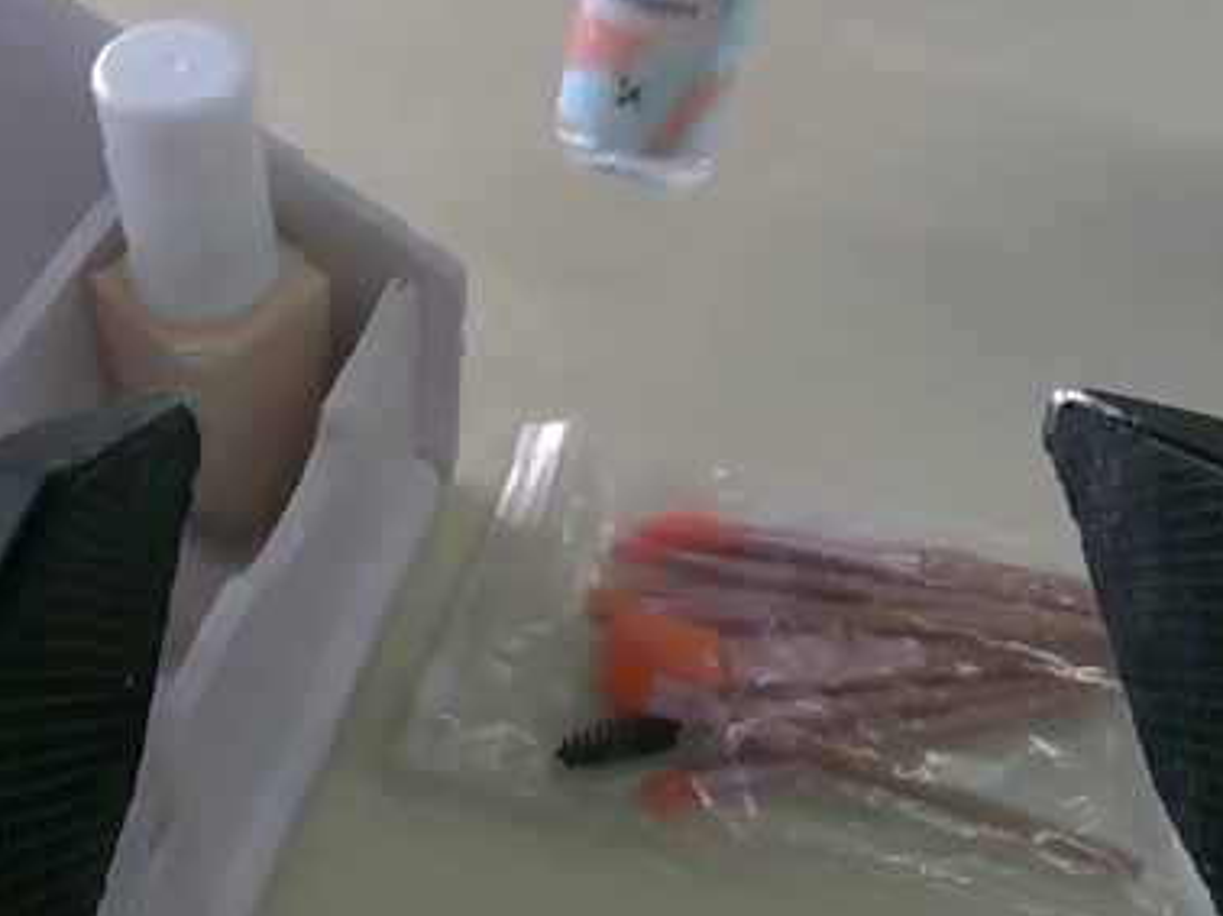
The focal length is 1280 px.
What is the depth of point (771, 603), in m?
0.260
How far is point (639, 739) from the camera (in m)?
0.240
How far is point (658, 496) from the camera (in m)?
0.281
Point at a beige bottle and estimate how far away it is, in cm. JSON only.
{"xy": [211, 305], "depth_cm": 20.3}
